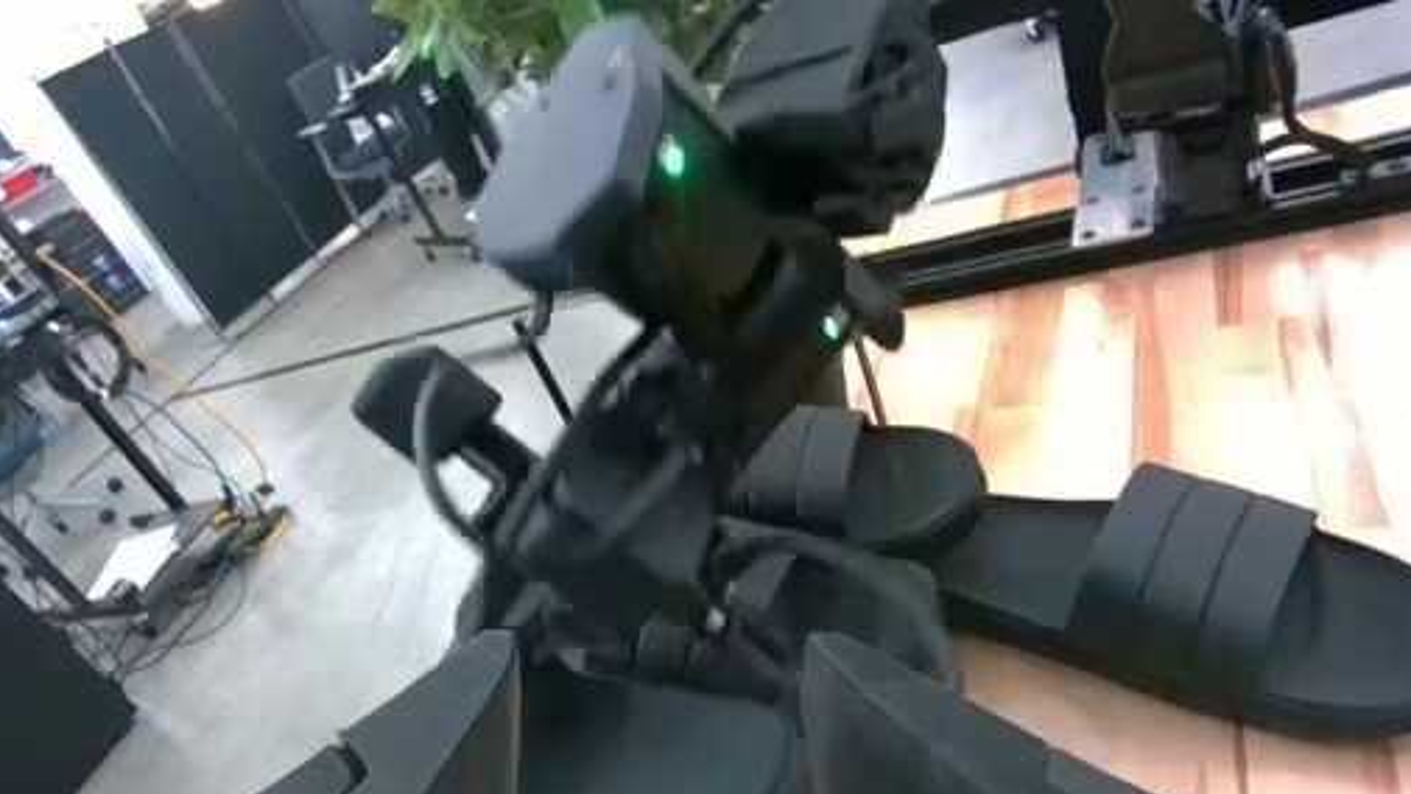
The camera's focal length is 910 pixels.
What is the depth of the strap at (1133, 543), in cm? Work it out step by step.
True size ≈ 8.7 cm
Edges: (1090, 652), (1163, 468)
Apparent size = sqrt((1163 - 1090)^2 + (652 - 468)^2) = 198 px
Distance = focal length * true size / apparent size = 910 * 8.7 / 198 = 40.0 cm
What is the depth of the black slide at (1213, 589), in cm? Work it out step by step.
True size ≈ 9.2 cm
Edges: (1176, 702), (1246, 493)
Apparent size = sqrt((1246 - 1176)^2 + (702 - 493)^2) = 220 px
Distance = focal length * true size / apparent size = 910 * 9.2 / 220 = 38.1 cm
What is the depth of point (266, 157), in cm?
532.2
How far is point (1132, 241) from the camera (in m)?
0.645
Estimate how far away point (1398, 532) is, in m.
0.405
